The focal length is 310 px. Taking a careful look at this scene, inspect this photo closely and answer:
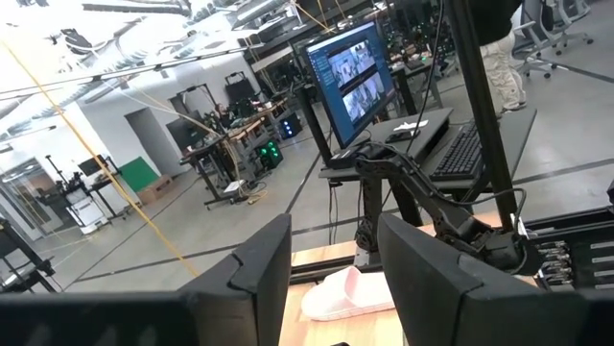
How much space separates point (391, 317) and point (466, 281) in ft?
1.942

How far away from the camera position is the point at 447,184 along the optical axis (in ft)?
3.504

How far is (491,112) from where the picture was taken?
0.671 meters

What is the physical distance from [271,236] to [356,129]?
126.0 cm

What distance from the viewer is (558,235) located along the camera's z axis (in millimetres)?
760

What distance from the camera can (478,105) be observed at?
0.670 m

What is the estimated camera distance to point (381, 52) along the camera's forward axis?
155.4 centimetres

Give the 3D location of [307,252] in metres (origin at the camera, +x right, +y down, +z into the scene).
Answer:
(-0.008, 0.294, 1.196)

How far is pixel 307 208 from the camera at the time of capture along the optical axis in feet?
11.600

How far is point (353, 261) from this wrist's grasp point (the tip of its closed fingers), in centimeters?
96.6

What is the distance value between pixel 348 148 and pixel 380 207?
591 millimetres

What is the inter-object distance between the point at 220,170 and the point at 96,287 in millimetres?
2185

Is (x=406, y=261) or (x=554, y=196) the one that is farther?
(x=554, y=196)

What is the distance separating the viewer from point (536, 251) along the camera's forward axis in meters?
0.592

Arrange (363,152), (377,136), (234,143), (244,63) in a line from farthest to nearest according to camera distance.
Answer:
(244,63)
(234,143)
(377,136)
(363,152)

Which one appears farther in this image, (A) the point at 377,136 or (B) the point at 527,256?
(A) the point at 377,136

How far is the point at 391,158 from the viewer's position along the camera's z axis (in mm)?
695

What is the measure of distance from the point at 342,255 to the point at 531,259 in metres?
0.608

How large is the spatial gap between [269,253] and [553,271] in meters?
0.987

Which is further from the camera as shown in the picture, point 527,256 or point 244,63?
point 244,63

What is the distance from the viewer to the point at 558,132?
9.002 feet

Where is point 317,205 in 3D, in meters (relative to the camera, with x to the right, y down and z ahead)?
(0.085, 0.330, 3.495)

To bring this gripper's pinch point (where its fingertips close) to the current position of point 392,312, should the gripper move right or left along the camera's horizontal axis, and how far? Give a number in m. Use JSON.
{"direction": "right", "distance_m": 0.150}

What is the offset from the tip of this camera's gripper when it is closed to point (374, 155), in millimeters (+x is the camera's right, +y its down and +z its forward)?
(142, -67, 615)

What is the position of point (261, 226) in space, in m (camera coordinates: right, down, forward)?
(-0.556, 0.583, 3.592)

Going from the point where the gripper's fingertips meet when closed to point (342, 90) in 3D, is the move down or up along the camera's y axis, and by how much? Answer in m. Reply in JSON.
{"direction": "up", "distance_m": 0.362}

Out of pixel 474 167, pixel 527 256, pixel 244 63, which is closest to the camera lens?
pixel 527 256
